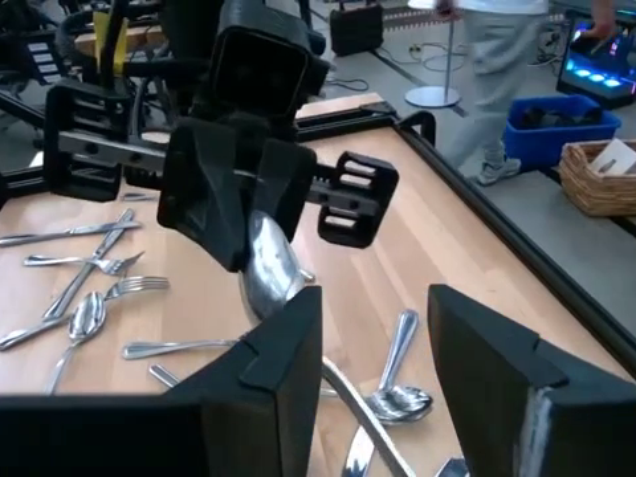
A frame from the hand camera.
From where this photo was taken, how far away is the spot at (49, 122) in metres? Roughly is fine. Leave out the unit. 0.20
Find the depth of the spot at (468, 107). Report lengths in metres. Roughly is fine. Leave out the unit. 3.11
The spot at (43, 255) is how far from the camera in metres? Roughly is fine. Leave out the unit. 0.63
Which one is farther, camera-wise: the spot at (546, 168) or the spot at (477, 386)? spot at (546, 168)
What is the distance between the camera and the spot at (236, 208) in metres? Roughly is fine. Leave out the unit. 0.19
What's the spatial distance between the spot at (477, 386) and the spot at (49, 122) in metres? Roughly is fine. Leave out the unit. 0.21
